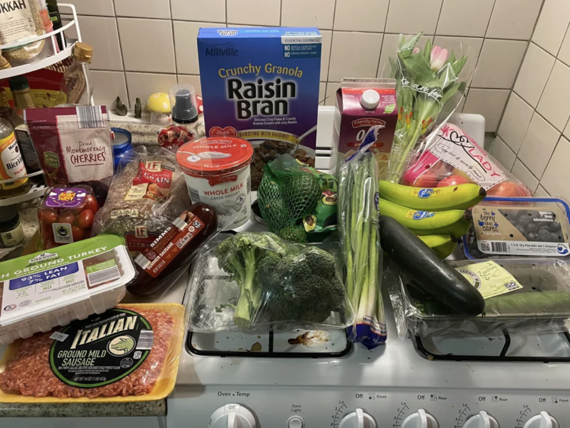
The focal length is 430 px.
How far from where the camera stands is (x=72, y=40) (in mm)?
917

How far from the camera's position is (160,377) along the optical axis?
570 mm

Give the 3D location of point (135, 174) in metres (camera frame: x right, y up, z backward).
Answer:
(-0.29, 0.08, -0.82)

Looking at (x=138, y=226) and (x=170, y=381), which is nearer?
(x=170, y=381)

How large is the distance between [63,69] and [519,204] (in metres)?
0.94

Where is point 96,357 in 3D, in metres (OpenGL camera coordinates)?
(-0.25, -0.19, -0.57)

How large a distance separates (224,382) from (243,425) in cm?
6

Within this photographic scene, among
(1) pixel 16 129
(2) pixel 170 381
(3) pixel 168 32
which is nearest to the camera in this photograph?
(2) pixel 170 381

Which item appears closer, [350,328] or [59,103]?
[350,328]

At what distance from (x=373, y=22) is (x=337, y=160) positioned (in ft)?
1.26

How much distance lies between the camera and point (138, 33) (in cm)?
100

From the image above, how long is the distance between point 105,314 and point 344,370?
36 cm

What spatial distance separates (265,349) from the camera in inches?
24.7

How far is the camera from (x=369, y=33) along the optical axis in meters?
1.02

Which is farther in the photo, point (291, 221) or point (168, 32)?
point (168, 32)

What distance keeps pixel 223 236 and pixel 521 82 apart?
84 cm

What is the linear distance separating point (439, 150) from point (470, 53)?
0.30 m

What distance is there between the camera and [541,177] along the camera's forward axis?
98cm

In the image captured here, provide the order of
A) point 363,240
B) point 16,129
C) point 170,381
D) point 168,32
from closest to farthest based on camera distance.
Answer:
point 170,381, point 363,240, point 16,129, point 168,32

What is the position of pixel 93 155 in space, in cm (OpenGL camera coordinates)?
(-36, 11, -80)

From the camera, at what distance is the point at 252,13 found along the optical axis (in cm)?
99

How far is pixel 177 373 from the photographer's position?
58cm

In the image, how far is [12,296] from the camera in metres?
0.58
